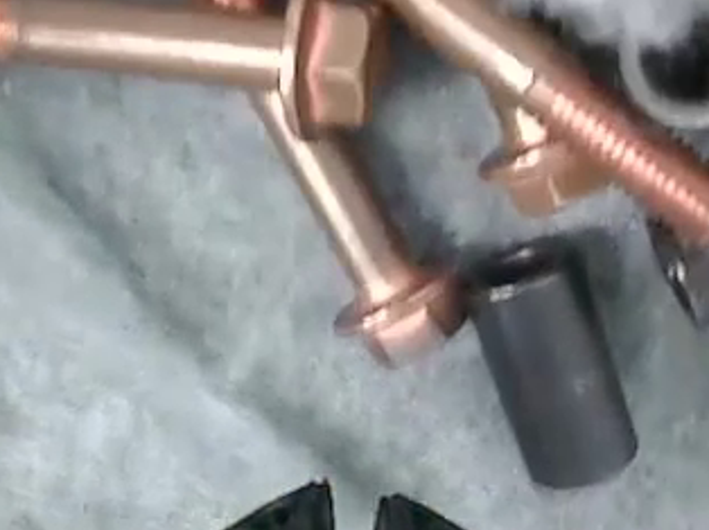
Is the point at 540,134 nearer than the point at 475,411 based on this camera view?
Yes

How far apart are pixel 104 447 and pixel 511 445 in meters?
0.07

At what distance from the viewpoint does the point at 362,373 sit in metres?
0.16

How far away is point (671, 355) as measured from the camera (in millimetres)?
159

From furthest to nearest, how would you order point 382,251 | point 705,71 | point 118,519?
point 118,519, point 382,251, point 705,71

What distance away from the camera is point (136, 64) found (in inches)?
5.60

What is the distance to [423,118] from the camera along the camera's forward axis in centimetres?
15.3

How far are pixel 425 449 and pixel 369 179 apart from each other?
0.153ft

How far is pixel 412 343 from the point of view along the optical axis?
0.15 meters

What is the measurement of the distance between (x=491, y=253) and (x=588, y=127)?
0.104ft

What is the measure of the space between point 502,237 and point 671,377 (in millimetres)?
36

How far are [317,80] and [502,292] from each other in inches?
1.58

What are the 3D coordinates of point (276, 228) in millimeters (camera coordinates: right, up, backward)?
(-12, 5, -158)

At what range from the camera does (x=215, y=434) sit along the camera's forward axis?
0.544ft

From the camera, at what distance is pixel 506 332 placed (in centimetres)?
14.8

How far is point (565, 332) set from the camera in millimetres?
148

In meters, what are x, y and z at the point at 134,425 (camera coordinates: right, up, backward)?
(-0.036, -0.026, -0.166)

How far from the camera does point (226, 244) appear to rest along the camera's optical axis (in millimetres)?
159

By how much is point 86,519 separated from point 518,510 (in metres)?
0.07

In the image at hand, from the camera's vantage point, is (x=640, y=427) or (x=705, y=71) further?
(x=640, y=427)

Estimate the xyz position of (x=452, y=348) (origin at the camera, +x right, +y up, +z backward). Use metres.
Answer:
(0.016, -0.013, -0.161)

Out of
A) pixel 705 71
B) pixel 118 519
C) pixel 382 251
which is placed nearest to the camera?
pixel 705 71
